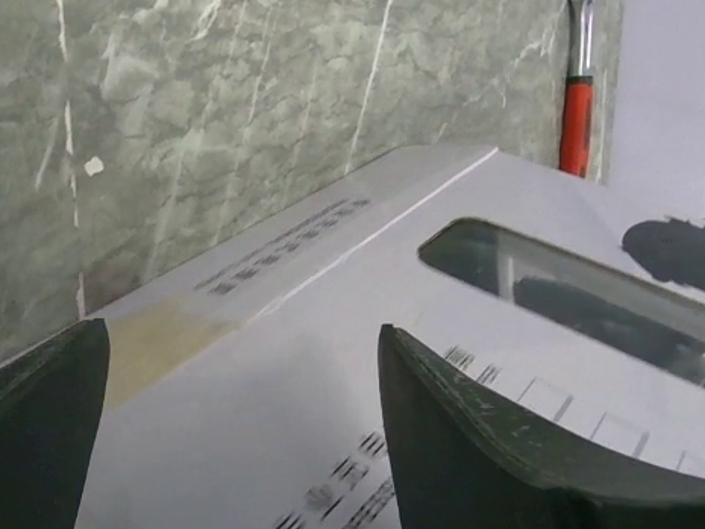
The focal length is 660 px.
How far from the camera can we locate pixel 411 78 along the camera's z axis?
1.216 ft

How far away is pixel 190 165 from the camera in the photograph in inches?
9.87

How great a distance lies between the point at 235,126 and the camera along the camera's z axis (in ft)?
0.879

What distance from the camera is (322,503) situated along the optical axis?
0.502ft

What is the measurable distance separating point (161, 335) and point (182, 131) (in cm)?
8.6

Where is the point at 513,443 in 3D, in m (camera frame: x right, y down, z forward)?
(0.019, 0.022, 0.084)

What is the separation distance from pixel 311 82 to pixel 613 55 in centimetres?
45.3

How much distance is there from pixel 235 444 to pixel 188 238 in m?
0.112

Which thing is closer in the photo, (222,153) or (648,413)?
(648,413)

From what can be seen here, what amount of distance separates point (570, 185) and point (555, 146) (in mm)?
279

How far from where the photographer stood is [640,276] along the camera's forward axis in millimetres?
243

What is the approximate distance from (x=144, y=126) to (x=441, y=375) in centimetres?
16.5

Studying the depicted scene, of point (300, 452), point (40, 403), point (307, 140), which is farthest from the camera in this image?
point (307, 140)

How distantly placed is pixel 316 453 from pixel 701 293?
151mm

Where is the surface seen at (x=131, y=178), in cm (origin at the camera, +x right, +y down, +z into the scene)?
(-8.0, -3.1, 22.9)

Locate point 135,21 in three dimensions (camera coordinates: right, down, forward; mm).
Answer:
(-76, -85, 221)

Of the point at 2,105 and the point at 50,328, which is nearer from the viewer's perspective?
the point at 2,105

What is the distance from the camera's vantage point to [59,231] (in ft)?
0.685

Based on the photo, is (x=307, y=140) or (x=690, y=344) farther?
(x=307, y=140)

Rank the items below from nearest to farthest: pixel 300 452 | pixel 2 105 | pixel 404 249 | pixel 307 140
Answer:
pixel 300 452
pixel 2 105
pixel 404 249
pixel 307 140

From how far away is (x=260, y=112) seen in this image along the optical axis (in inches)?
10.95

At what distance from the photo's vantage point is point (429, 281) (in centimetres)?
23.2

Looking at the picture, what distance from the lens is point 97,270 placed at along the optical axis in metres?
0.223
